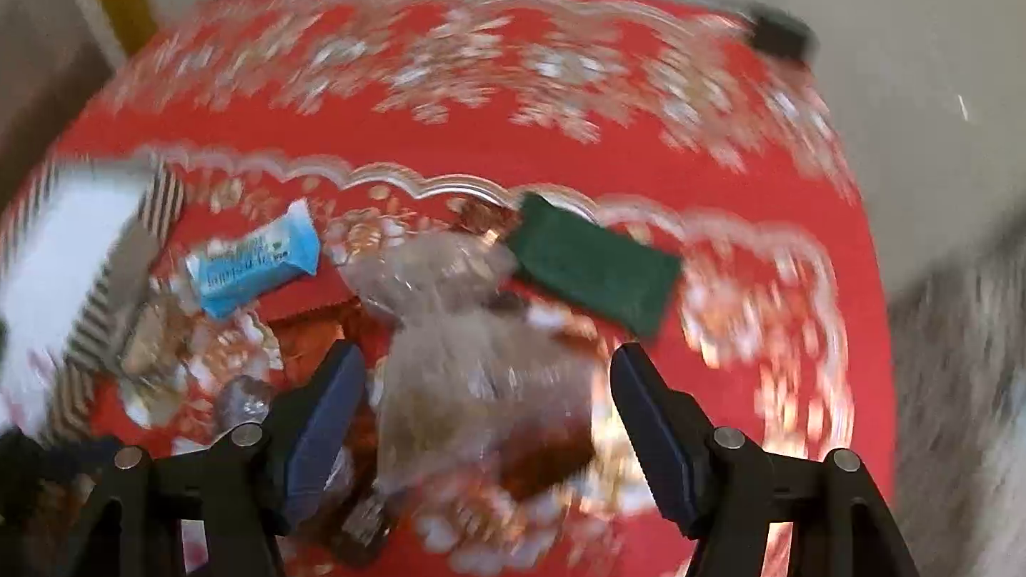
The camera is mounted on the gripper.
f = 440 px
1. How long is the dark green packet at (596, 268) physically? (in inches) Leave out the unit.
3.4
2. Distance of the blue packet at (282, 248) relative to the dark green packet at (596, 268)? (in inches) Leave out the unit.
6.4
